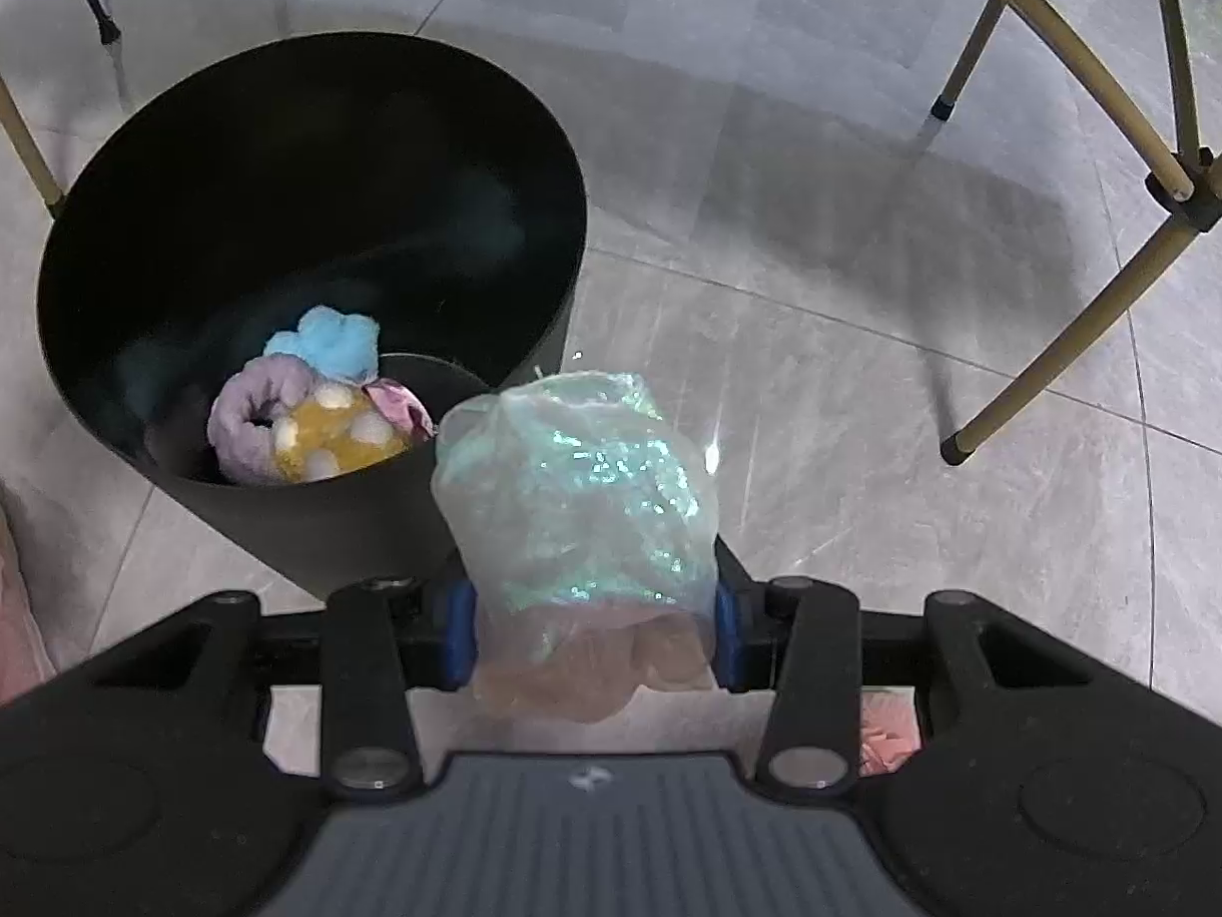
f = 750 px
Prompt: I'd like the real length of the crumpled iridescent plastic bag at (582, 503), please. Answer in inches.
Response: 2.3 inches

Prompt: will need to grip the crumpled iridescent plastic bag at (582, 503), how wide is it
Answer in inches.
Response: 1.6 inches

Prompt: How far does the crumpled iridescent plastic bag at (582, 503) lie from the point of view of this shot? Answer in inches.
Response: 4.6 inches

